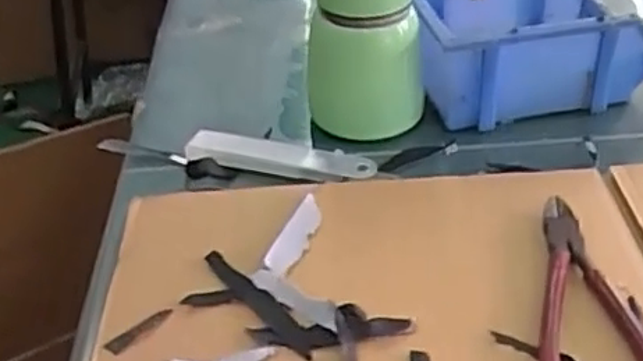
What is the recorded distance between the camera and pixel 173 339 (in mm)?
409

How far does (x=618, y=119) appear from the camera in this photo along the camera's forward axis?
1.840 feet

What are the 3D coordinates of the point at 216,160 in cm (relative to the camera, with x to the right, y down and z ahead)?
(-6.9, -1.3, 53.4)

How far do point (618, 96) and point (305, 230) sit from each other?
0.890ft

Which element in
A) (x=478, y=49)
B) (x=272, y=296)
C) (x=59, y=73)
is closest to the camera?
(x=272, y=296)

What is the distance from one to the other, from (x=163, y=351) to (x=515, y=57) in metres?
0.298

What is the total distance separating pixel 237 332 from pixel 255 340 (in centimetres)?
1.1

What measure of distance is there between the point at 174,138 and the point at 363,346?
238mm

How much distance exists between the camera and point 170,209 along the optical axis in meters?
0.484

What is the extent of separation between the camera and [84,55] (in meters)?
1.829

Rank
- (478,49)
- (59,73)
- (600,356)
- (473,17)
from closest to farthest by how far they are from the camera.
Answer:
1. (600,356)
2. (478,49)
3. (473,17)
4. (59,73)

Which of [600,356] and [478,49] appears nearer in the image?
[600,356]

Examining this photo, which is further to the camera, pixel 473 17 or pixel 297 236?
pixel 473 17

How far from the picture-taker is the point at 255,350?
1.293 feet

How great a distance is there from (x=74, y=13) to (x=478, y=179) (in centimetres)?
142.5

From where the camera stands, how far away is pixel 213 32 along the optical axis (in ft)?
2.275

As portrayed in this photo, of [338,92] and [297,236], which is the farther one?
[338,92]

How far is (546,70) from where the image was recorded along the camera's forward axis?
54.1 centimetres

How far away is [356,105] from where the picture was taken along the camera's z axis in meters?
0.552

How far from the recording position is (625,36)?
1.756 ft

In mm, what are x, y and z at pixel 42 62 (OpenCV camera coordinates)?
(-650, -278, 1908)

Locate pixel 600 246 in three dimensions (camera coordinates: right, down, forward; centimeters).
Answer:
(15.6, 3.7, 43.6)

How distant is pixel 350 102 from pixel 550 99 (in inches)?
5.69
